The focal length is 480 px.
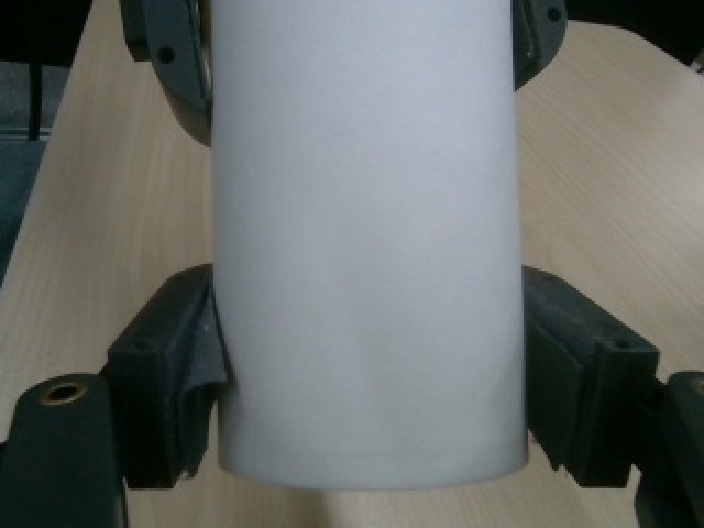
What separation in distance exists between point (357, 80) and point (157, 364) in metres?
0.047

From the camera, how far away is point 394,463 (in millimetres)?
70

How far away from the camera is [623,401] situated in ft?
0.223

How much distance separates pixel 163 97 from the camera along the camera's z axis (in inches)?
10.94

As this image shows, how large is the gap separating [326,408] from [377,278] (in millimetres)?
20

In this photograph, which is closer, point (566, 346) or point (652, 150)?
point (566, 346)

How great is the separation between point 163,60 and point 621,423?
91 mm

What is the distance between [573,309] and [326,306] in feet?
0.131

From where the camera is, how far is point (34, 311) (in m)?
0.163

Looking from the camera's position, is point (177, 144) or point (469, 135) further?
point (177, 144)

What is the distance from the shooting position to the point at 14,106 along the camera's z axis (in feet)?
4.083

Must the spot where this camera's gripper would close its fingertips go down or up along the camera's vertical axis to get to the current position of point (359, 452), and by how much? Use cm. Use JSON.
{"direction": "down", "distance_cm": 2.1}

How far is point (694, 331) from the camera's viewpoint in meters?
0.236

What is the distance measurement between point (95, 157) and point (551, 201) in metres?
0.251

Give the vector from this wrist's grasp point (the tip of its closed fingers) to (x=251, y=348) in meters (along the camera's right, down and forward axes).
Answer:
(-0.015, 0.006, -0.042)

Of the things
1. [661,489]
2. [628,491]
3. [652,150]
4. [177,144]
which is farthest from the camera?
[652,150]

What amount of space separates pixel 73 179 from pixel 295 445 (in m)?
0.200

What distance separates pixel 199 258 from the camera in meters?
0.198

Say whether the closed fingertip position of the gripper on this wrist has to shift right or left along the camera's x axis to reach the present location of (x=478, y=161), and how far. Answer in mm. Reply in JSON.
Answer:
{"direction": "right", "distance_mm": 18}

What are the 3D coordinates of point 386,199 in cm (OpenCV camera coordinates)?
(0.5, -0.9, 6.7)

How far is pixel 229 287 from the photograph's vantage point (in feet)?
0.247

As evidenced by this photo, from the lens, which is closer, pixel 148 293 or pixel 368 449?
pixel 368 449

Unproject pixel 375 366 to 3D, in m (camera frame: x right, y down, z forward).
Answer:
(0.003, 0.014, 0.067)

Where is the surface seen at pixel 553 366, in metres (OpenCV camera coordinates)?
(0.031, 0.016, 0.076)

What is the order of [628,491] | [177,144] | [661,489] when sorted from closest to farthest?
[661,489] < [628,491] < [177,144]

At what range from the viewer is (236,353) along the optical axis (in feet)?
0.240

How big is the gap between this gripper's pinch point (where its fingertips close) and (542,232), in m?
0.184
